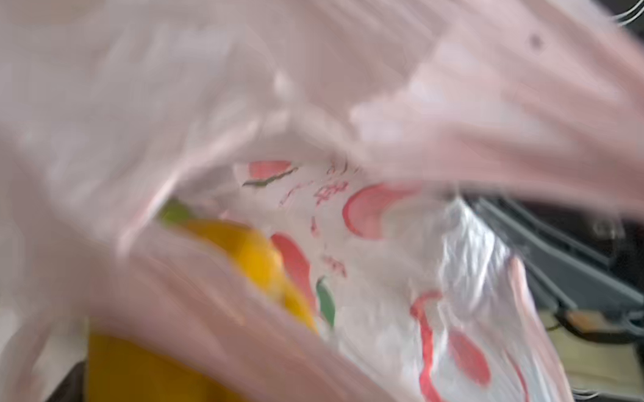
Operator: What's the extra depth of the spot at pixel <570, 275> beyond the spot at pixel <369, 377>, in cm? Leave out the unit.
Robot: 9.8
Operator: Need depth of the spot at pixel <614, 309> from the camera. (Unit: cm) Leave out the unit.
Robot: 18.0
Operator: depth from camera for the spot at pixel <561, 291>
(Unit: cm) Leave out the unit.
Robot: 18.0
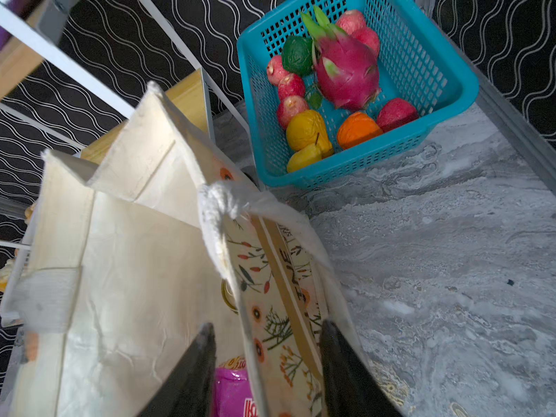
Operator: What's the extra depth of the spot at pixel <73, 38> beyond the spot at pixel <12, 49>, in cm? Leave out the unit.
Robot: 26.4
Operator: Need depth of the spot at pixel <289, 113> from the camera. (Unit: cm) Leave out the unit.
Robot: 40.4
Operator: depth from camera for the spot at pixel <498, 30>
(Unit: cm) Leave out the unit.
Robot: 34.0
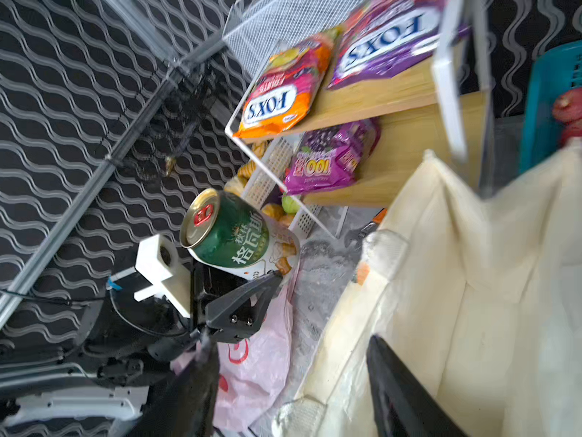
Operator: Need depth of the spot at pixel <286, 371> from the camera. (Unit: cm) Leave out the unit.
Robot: 51.3
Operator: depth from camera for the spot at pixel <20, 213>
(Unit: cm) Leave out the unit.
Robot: 56.7
